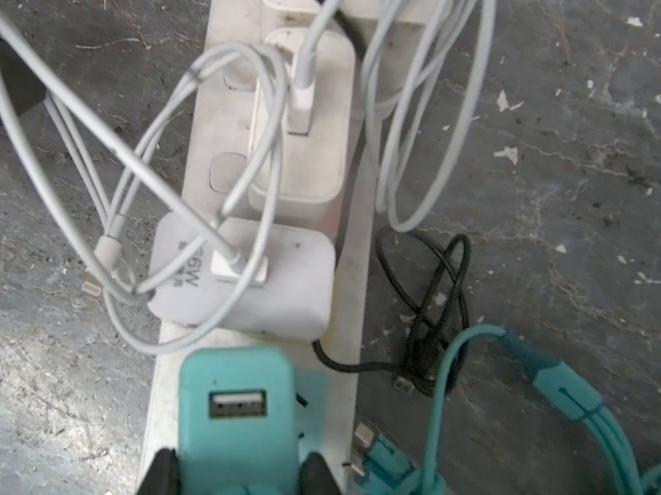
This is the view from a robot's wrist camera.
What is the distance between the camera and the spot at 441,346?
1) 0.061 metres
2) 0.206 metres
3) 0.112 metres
2) 0.206 metres
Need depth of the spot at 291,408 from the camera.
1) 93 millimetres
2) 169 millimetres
1) 93 millimetres
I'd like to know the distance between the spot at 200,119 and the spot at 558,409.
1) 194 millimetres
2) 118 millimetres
1) 194 millimetres
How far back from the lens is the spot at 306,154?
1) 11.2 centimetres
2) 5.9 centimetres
1) 11.2 centimetres
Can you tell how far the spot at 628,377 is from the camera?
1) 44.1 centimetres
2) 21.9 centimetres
2) 21.9 centimetres
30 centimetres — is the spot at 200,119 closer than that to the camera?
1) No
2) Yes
2) Yes
